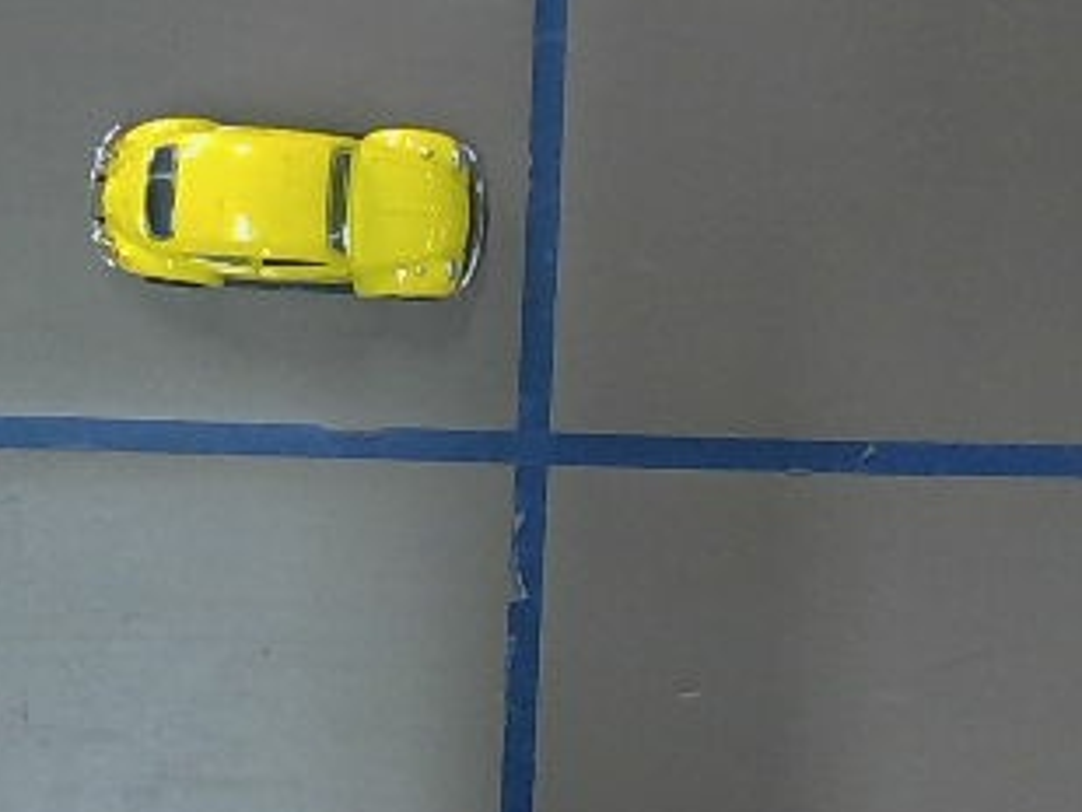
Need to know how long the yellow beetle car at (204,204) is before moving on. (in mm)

~114 mm

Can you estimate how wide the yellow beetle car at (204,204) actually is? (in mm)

~43 mm

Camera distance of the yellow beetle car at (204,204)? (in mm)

~445 mm

